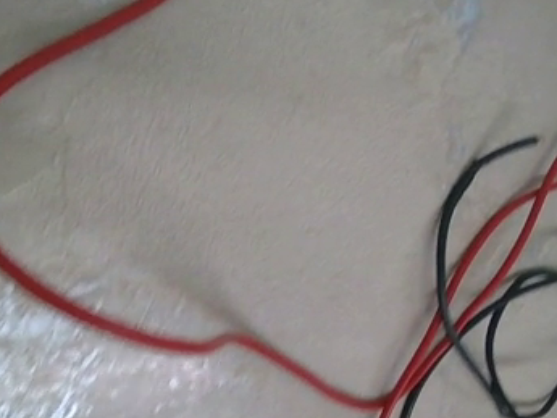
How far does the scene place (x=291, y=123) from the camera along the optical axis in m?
0.171

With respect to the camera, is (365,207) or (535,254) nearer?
(365,207)

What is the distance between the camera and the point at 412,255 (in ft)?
0.700

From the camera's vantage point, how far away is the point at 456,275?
0.750ft

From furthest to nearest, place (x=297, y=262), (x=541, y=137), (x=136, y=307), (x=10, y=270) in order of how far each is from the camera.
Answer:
(x=541, y=137), (x=297, y=262), (x=136, y=307), (x=10, y=270)

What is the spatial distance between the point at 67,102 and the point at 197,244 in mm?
48

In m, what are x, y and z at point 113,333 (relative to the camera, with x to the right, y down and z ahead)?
(-0.041, 0.031, 0.154)

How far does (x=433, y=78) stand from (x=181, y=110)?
86 mm

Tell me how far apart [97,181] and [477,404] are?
196mm

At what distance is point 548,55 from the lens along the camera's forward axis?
0.229m

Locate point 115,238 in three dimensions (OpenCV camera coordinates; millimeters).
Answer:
(-39, 7, 150)

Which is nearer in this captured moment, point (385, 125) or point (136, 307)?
point (136, 307)

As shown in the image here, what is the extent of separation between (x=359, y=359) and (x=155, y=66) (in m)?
0.119

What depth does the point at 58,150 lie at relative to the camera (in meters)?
0.137

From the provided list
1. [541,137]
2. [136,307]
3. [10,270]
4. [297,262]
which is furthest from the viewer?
[541,137]

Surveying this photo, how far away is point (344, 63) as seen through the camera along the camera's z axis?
0.581ft

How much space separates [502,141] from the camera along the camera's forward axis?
8.93 inches

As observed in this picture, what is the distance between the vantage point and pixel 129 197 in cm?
14.9

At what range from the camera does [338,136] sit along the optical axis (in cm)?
18.2

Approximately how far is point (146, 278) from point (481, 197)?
129 millimetres

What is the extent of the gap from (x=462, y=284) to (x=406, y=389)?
0.045 m

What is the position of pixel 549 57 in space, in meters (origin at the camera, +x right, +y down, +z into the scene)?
(0.096, -0.053, 0.230)

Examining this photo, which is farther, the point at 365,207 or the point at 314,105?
the point at 365,207
